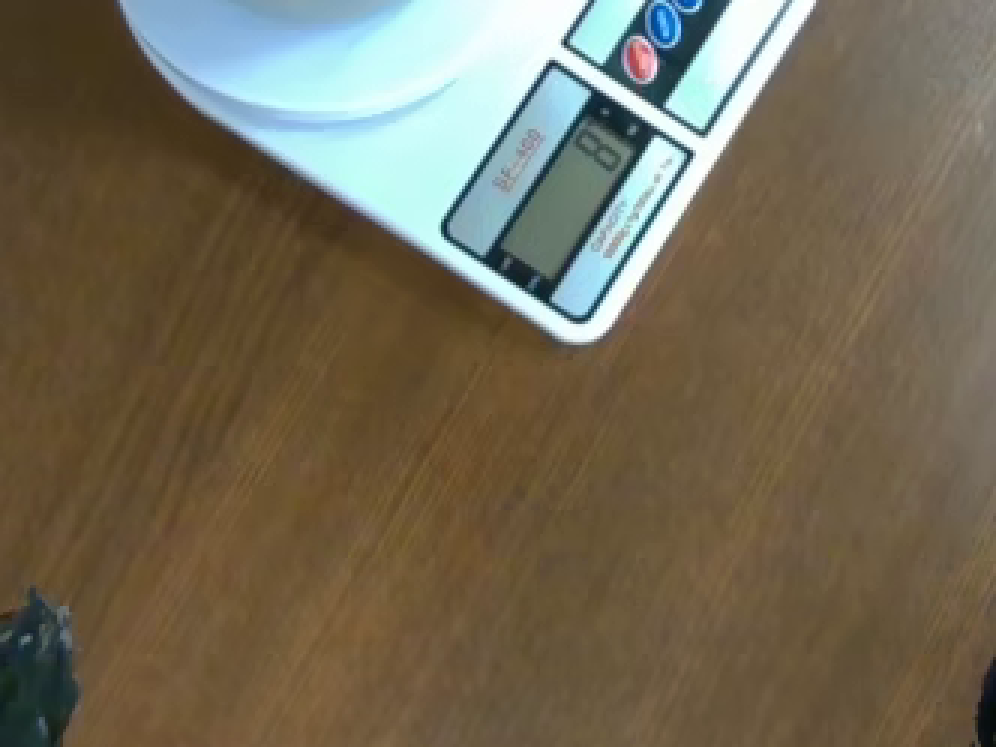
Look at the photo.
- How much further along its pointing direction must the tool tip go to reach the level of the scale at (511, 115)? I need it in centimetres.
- 24.0 centimetres
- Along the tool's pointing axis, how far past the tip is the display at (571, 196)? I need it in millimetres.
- 228 millimetres
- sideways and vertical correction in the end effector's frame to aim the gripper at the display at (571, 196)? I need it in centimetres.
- right: 1.0 centimetres, down: 2.7 centimetres
